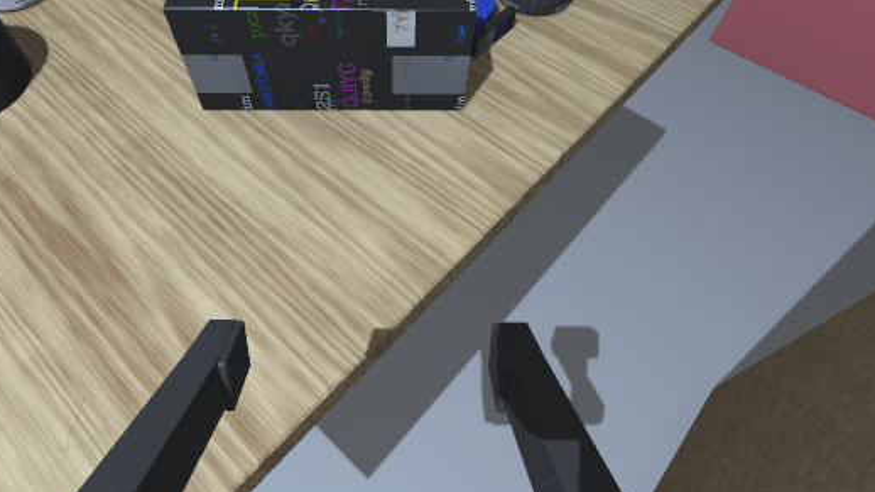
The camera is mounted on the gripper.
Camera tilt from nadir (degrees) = 31
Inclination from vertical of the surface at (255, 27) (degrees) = 0
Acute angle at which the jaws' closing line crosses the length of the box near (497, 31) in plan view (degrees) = 50
